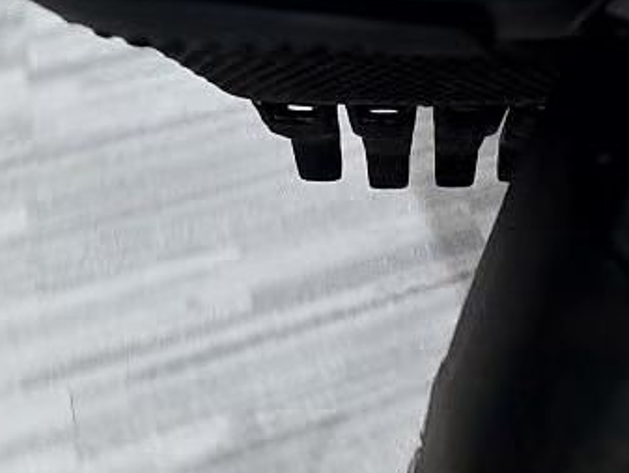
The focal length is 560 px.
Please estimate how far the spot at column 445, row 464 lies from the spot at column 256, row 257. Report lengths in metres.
It comes to 0.656 metres.

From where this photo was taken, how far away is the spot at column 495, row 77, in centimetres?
The depth is 6.9 centimetres.

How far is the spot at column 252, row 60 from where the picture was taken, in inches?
2.9 inches from the camera.

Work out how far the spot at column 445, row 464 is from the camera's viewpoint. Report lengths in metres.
Estimated at 0.070 metres.

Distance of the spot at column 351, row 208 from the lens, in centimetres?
Approximately 73.5 centimetres.

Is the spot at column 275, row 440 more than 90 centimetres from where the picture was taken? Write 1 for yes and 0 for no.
0

